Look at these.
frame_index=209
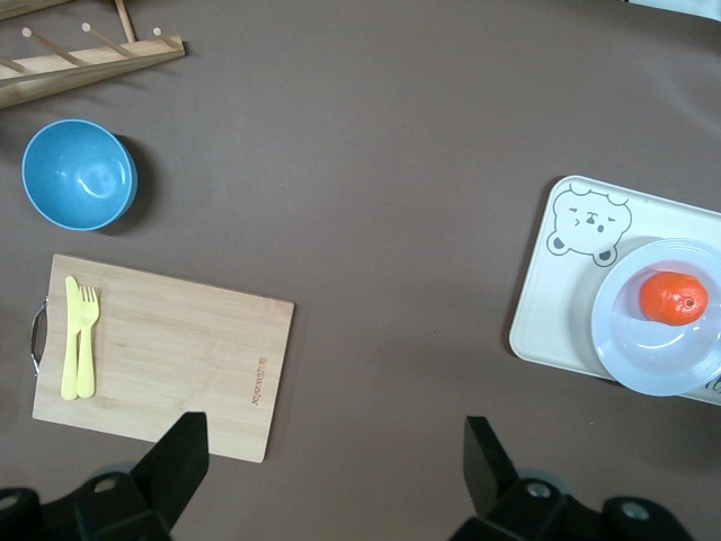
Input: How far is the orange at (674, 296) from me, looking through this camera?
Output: 56.4 centimetres.
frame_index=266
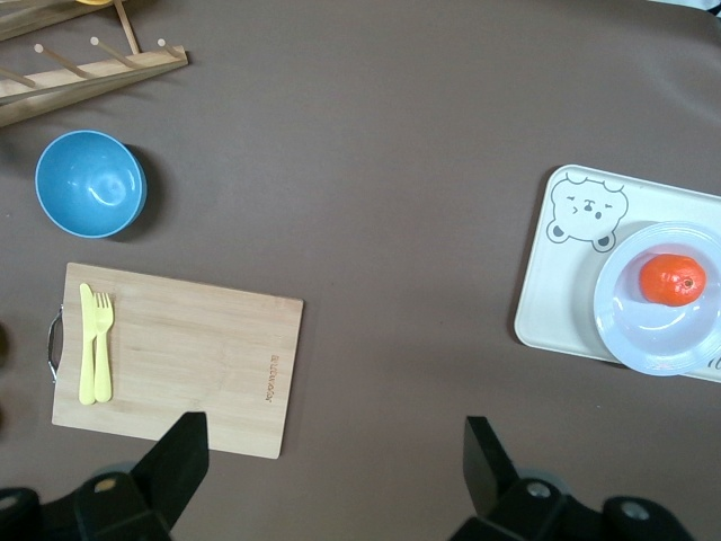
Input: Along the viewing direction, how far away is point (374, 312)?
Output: Approximately 63.3 centimetres.
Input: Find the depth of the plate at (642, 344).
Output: About 64.6 centimetres from the camera.
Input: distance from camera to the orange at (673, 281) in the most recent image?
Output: Close to 57.9 centimetres.
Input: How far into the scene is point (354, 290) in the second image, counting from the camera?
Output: Looks like 62.9 centimetres.
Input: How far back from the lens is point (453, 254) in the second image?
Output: It's 62.8 centimetres away.
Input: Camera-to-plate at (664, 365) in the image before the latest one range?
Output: That's 63.4 centimetres.
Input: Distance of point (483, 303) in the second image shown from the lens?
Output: It's 63.6 centimetres away.
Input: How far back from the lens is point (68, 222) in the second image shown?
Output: 57.1 centimetres, roughly.
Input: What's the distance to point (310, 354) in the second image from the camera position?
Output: Its depth is about 63.6 centimetres.
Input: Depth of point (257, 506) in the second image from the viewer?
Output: About 65.8 centimetres.
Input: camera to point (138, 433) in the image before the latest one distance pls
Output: The camera is 61.9 centimetres from point (138, 433) in the image before the latest one.
